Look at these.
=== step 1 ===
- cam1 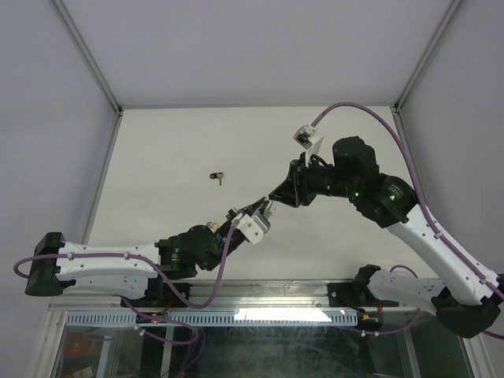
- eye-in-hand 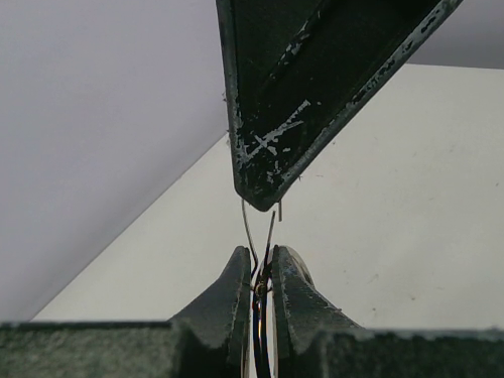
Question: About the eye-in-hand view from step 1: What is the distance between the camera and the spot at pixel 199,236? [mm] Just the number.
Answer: 637

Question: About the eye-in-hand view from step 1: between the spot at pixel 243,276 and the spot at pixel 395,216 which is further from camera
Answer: spot at pixel 395,216

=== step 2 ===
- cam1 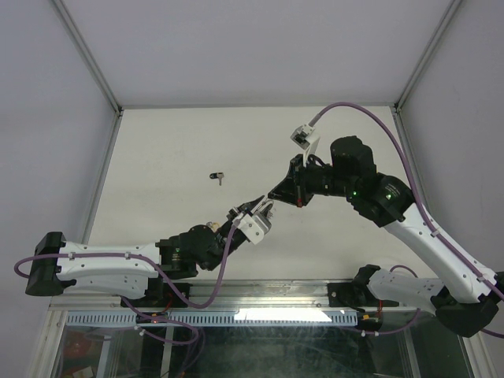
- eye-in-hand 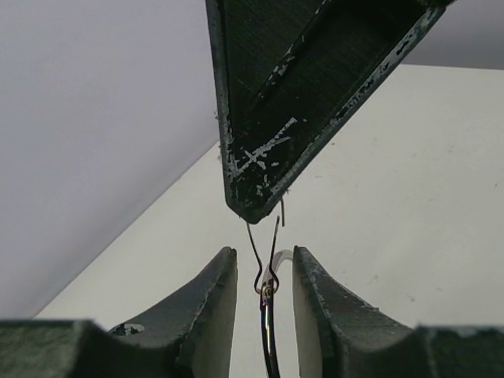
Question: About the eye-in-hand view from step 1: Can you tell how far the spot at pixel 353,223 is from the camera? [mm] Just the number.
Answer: 513

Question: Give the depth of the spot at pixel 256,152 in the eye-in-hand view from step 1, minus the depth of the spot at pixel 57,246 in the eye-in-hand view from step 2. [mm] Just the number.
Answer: -592

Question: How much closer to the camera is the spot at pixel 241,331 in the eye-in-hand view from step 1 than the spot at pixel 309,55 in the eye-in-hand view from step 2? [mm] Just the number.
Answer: 41

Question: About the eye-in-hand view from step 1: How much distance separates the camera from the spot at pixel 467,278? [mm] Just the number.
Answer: 395

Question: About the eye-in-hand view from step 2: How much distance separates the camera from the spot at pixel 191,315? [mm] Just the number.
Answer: 82

